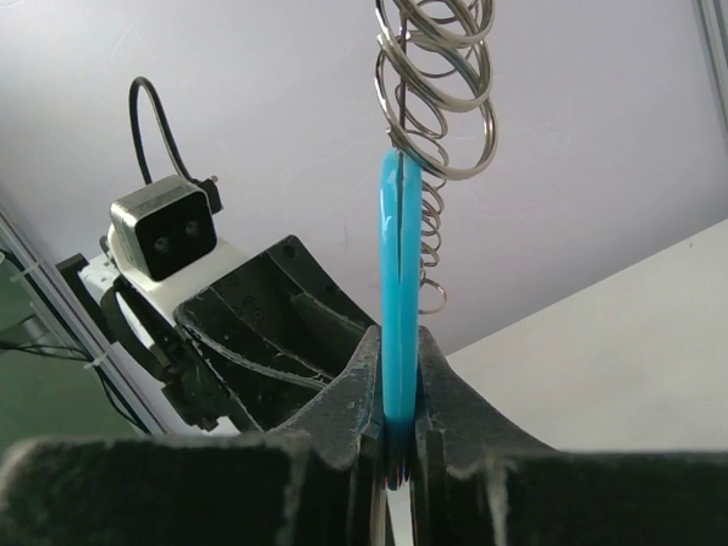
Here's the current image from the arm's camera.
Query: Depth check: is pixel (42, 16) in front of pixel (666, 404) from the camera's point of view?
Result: nope
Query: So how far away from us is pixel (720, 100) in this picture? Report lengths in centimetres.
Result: 75.1 cm
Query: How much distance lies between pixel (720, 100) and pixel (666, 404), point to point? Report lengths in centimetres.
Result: 53.0 cm
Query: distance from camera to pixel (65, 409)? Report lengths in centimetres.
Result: 84.1 cm
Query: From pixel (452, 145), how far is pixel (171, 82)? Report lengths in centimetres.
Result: 38.9 cm
